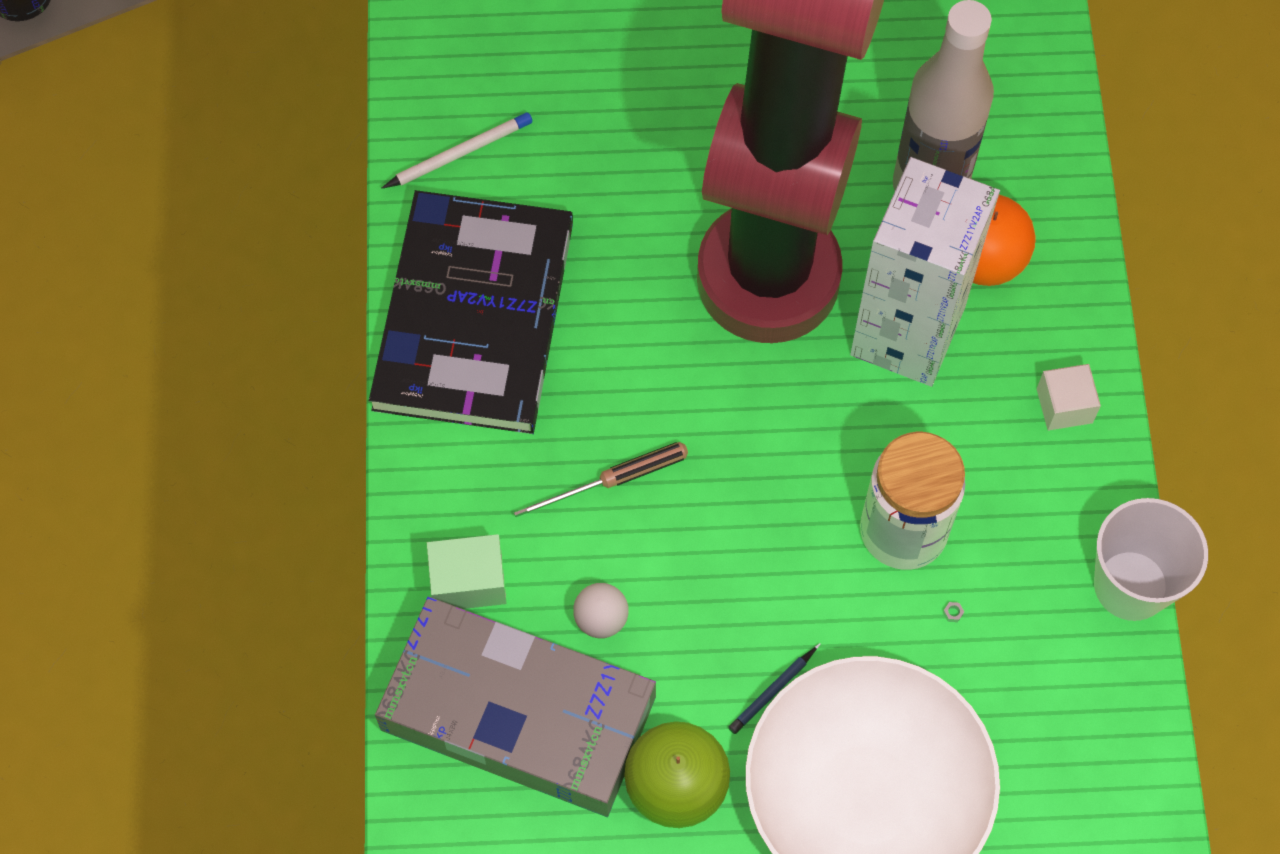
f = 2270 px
what depth is the box @ (922,270) at
A. 1292 cm B. 640 cm C. 317 cm D. 157 cm
D.

Tell me the distance between the camera and the ball @ (600,610).
A. 161 cm B. 70 cm C. 106 cm D. 46 cm
A.

Estimate the camera's range to the cup @ (1147,558).
A. 275 cm B. 166 cm
B.

